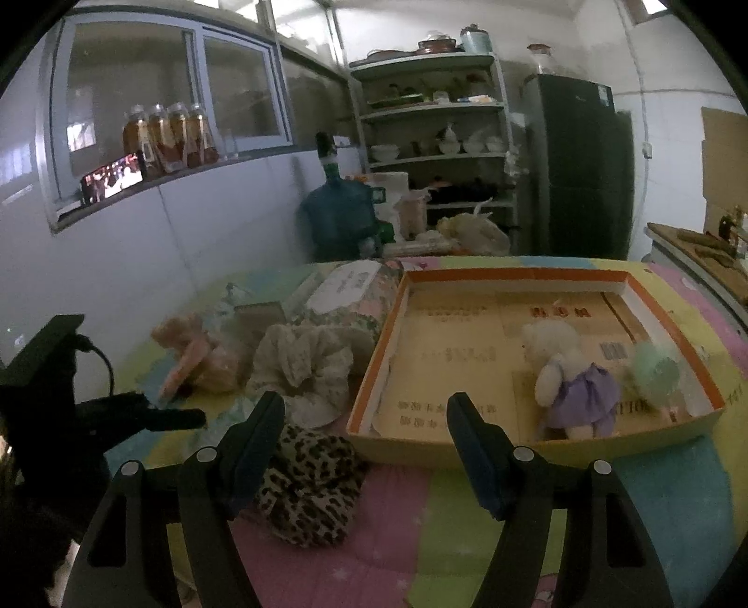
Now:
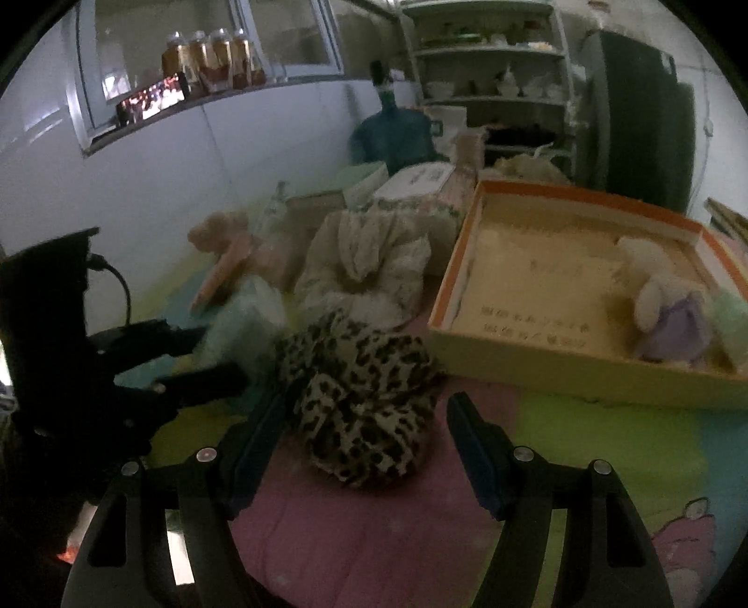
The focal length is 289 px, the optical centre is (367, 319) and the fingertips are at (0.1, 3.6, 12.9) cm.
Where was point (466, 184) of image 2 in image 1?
[388, 286]
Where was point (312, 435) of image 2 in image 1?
[268, 512]
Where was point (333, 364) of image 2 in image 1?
[279, 460]
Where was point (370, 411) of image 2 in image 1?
[308, 494]
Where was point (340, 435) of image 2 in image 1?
[288, 512]
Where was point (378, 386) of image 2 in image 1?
[314, 475]
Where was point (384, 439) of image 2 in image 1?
[321, 514]
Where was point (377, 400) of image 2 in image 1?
[313, 485]
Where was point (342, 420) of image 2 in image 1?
[289, 501]
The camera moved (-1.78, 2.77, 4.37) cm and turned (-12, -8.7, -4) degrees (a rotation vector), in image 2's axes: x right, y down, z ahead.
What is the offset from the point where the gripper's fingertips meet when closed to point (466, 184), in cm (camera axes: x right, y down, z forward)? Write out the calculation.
Match in image 1: (388, 286)
Lens distortion: too large to triangulate
Depth by eye ≈ 20.9 cm
Right of the camera ≈ 8.1 cm
Down from the camera ≈ -11.1 cm
Offset = (right, down, depth) - fingertips = (8.1, -11.1, 20.9) - (0.1, 3.6, 12.9) = (8.0, -14.7, 8.0) cm
If I closed now, would that point be between the fingertips? no
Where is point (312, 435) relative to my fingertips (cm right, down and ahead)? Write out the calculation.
Match in image 1: (268, 512)
Lens distortion: too large to triangulate
Depth by eye ≈ 11.7 cm
Right of the camera ≈ -2.4 cm
Down from the camera ≈ 5.0 cm
Offset = (right, down, depth) - fingertips = (-2.4, 5.0, 11.7) - (0.1, 3.6, 12.9) = (-2.5, 1.4, -1.2) cm
If I closed now, would that point be between the fingertips? maybe
